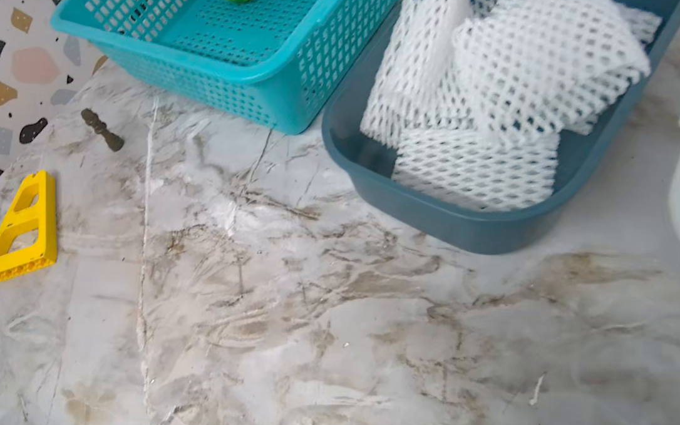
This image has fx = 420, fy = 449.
Operator: Which is the far one, the point at (x=123, y=7) or the point at (x=570, y=292)? Reply in plain English.
Robot: Between the point at (x=123, y=7) and the point at (x=570, y=292), the more distant from the lens is the point at (x=123, y=7).
Operator: Is the point at (x=481, y=89) or the point at (x=66, y=163) the nearer one? Reply in plain English.
Robot: Weighing the point at (x=481, y=89) against the point at (x=66, y=163) for camera distance, the nearer is the point at (x=481, y=89).
Operator: What's the length of the vector from the point at (x=10, y=184) to the point at (x=123, y=7)? Reply in plain English.
Robot: The distance of the point at (x=10, y=184) from the point at (x=123, y=7) is about 25.4 cm.
Operator: Could you work out the distance between the point at (x=481, y=89) and the point at (x=66, y=163)? Reply in plain English.
Robot: The distance from the point at (x=481, y=89) to the point at (x=66, y=163) is 45.8 cm.
Operator: depth from camera for the point at (x=143, y=169)
Reply in plain English.
Robot: The camera depth at the point at (x=143, y=169) is 42.7 cm.
